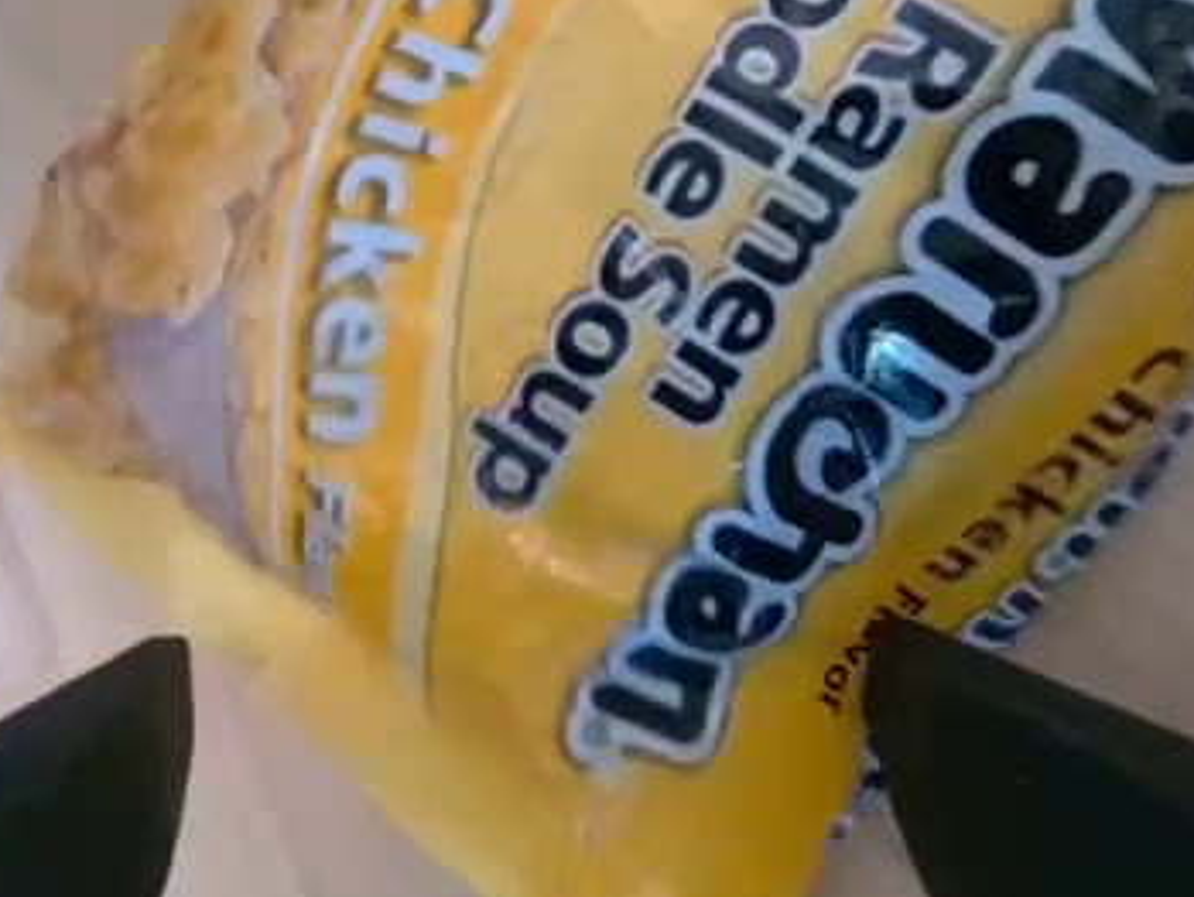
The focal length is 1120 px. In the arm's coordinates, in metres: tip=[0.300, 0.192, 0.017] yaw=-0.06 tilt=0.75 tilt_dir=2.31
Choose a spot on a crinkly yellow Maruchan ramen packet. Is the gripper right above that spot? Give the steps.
Crinkly yellow Maruchan ramen packet: at (651, 237)
Going straight down, the gripper lands at: (547, 689)
Gap right in the image ≈ 0.018 m
Gap up in the image ≈ 0.037 m
Image right, in the arm's axes = (cos(yaw), sin(yaw)) = (cos(-0.06), sin(-0.06)) = (0.998, -0.060)
Image up, in the arm's axes = (-sin(yaw), cos(yaw)) = (0.060, 0.998)
Move = gap right * image right + gap up * image up = 0.018 * (0.998, -0.060) + 0.037 * (0.060, 0.998) = (0.020, 0.036) m
New position = tip + move = (0.300, 0.192) + (0.020, 0.036) = (0.320, 0.228) m
Distance to move = sqrt(0.020^2 + 0.036^2) = 0.041 m
Lined up (within 0.02 m)? 0.041 >= 0.02, so no
